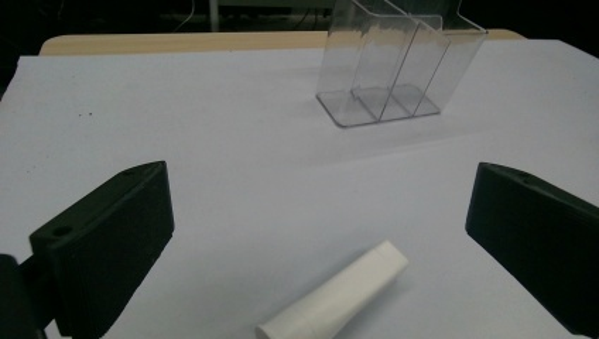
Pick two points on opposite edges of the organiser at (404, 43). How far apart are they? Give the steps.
Actual span ≈ 13.2 cm
Edge pixels: (322, 63), (469, 63)
Span in the image = 469 - 322 = 147 px
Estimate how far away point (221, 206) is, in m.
0.205
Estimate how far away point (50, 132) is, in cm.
23.1
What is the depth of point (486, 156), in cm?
28.0
